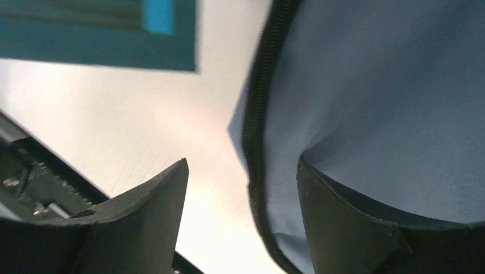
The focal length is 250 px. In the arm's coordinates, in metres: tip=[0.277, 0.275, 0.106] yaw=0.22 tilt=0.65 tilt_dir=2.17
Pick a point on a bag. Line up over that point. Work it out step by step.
Bag: pixel (357, 125)
Spot straight below the gripper: (269, 126)
Gap right in the picture ≈ 0.070 m
Gap up in the picture ≈ 0.017 m
Picture right, in the arm's axes = (cos(yaw), sin(yaw)) = (cos(0.22), sin(0.22)) = (0.976, 0.218)
Picture up, in the arm's axes = (-sin(yaw), cos(yaw)) = (-0.218, 0.976)
Move = gap right × picture right + gap up × picture up = 0.070 × (0.976, 0.218) + 0.017 × (-0.218, 0.976) = (0.065, 0.032) m
New position = tip + move = (0.277, 0.275) + (0.065, 0.032) = (0.342, 0.307) m
Length of the move = √(0.065² + 0.032²) = 0.072 m
Lined up before the move (within 0.02 m)? 0.072 ≥ 0.02, so no
